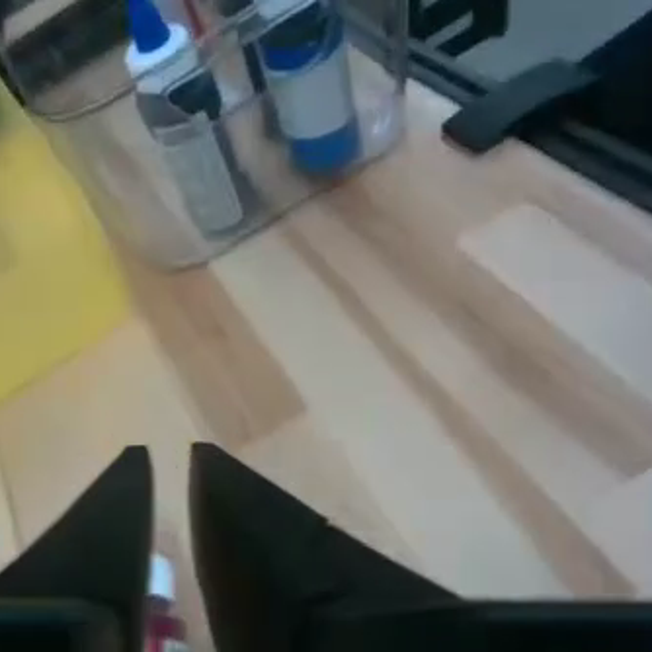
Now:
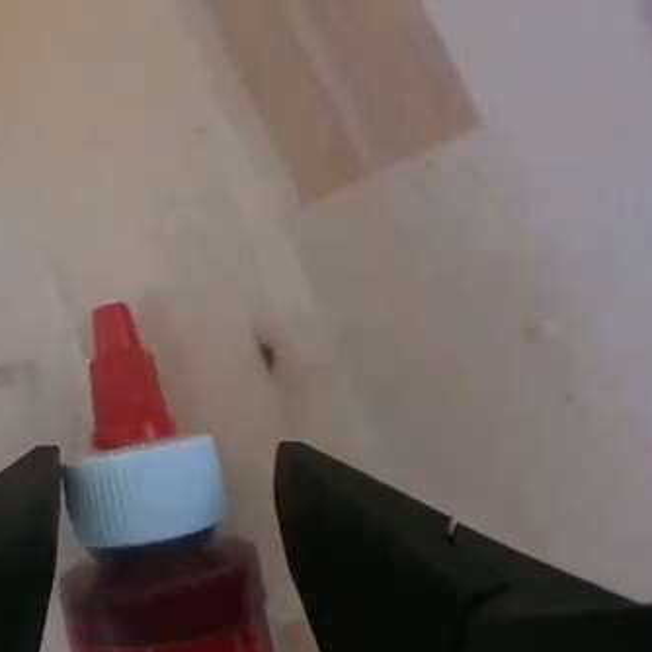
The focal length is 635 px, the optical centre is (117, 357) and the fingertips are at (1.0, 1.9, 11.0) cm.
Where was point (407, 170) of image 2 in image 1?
[274, 434]
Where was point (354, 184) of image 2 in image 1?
[249, 444]
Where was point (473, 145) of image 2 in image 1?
[305, 419]
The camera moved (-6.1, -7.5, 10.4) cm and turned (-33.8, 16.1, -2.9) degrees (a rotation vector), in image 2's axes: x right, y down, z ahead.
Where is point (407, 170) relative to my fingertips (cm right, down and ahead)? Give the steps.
Match in image 1: (274, 434)
Lens distortion: small
With the camera's turn undone = (274, 434) rotated by (33.8, -16.1, 2.9) degrees = (100, 40)
Parallax in x = 100 − 407 = -307 px
Pixels from centre = 100 − 117 = -17 px
Depth = (focal length × move right − pixels from centre × move ahead) ÷ parallax = (635 × (-6.1) − (-17) × 10.4) ÷ (-307) = (-3873.5 − (-176.8)) ÷ (-307) = -3696.7 ÷ (-307) = 12.0 cm
Right of the camera = (x − centre x) × depth ÷ focal length = (407 − 117) × 12.0 ÷ 635 = 5.5 cm
Down from the camera = (y − centre y) × depth ÷ focal length = (170 − 357) × 12.0 ÷ 635 = -3.5 cm
Offset = (right, down, depth) − fingertips = (5.5, -3.5, 12.0) − (1.0, 1.9, 11.0) = (4.5, -5.4, 1.0) cm
Between the fingers? no
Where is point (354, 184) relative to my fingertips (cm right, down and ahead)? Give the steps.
Match in image 1: (249, 444)
Lens distortion: small
With the camera's turn undone = (249, 444) rotated by (33.8, -16.1, 2.9) degrees = (73, 49)
Parallax in x = 73 − 354 = -281 px
Pixels from centre = 73 − 117 = -44 px
Depth = (focal length × move right − pixels from centre × move ahead) ÷ parallax = (635 × (-6.1) − (-44) × 10.4) ÷ (-281) = (-3873.5 − (-457.6)) ÷ (-281) = -3415.9 ÷ (-281) = 12.2 cm
Right of the camera = (x − centre x) × depth ÷ focal length = (354 − 117) × 12.2 ÷ 635 = 4.6 cm
Down from the camera = (y − centre y) × depth ÷ focal length = (184 − 357) × 12.2 ÷ 635 = -3.3 cm
Offset = (right, down, depth) − fingertips = (4.6, -3.3, 12.2) − (1.0, 1.9, 11.0) = (3.6, -5.2, 1.2) cm
Between the fingers? no
